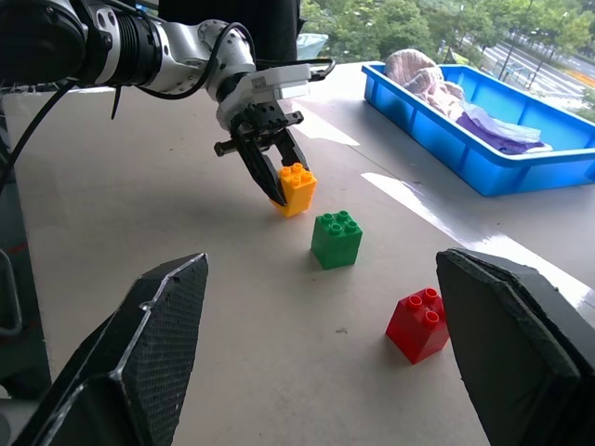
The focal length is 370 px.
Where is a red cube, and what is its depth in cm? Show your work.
Pixel: (418, 330)
Endpoints: (403, 298), (434, 352)
Apparent size = √((434 - 403)² + (352 - 298)²) = 62 px
True size ≈ 4.3 cm
Distance from the camera = focal length × true size / apparent size = 370 × 4.3 / 62 = 25.7 cm
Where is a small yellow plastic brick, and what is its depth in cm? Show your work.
Pixel: (298, 181)
Endpoints: (288, 217), (301, 164)
Apparent size = √((301 - 288)² + (217 - 164)²) = 55 px
True size ≈ 5.4 cm
Distance from the camera = focal length × true size / apparent size = 370 × 5.4 / 55 = 36.3 cm
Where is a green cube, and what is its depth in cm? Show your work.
Pixel: (337, 234)
Endpoints: (332, 213), (341, 265)
Apparent size = √((341 - 332)² + (265 - 213)²) = 53 px
True size ≈ 4.7 cm
Distance from the camera = focal length × true size / apparent size = 370 × 4.7 / 53 = 32.8 cm
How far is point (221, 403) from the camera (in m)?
0.221
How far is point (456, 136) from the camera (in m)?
0.459
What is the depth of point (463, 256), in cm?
9.0
